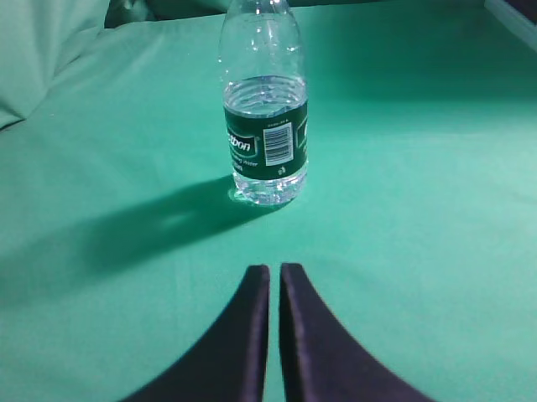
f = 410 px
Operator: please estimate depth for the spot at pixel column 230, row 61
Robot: 26.9 centimeters
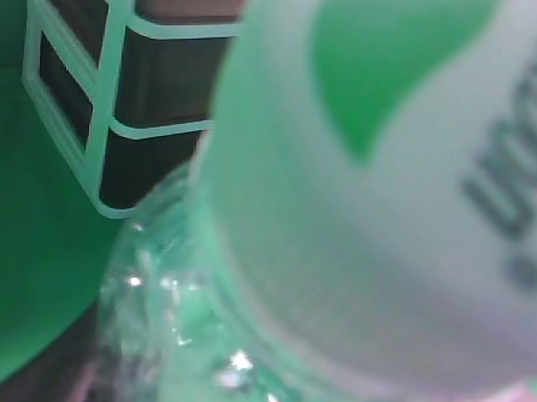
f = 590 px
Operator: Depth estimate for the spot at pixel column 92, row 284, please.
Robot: 47.8 centimeters
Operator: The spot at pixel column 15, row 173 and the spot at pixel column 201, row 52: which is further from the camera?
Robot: the spot at pixel column 15, row 173
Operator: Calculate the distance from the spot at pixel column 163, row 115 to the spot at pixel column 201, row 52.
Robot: 6.3 centimeters
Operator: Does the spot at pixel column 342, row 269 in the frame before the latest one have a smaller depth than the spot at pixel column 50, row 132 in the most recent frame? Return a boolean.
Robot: true
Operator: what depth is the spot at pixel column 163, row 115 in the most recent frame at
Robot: 48.5 centimeters
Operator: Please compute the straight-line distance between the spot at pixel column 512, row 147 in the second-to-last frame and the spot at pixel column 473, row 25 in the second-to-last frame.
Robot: 29.6 centimeters
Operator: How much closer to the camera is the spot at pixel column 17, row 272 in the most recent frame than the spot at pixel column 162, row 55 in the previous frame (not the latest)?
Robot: 12.4 centimeters
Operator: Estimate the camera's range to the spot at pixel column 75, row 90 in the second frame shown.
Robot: 53.3 centimeters
